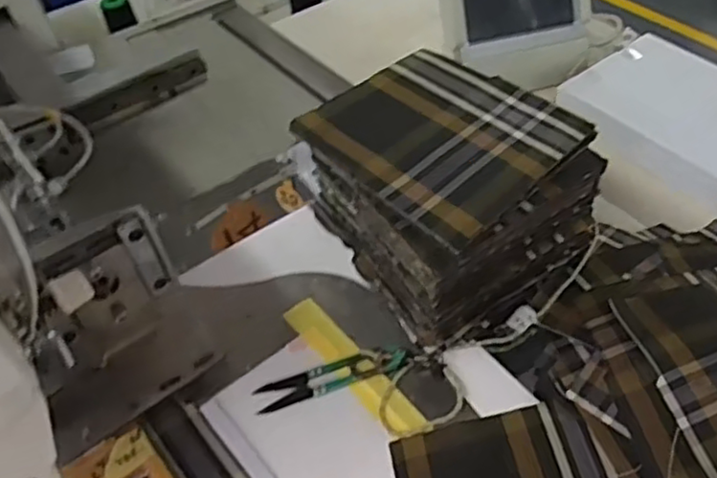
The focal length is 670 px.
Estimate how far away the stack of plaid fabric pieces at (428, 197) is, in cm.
52.0
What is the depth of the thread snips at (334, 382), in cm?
46.8
